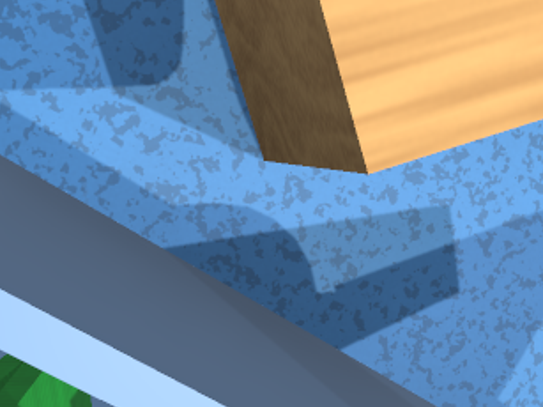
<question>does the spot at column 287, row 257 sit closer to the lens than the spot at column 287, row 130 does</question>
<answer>no</answer>
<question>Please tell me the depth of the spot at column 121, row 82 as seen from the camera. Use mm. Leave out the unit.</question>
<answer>138</answer>
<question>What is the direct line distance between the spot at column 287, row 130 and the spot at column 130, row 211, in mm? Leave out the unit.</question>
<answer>36</answer>
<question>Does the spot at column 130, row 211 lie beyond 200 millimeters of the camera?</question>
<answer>no</answer>
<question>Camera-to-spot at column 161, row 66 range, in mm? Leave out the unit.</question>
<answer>138</answer>
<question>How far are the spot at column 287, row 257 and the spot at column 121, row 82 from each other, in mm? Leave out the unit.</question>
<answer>39</answer>
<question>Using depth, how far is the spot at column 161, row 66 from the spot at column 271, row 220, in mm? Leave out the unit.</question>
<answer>30</answer>
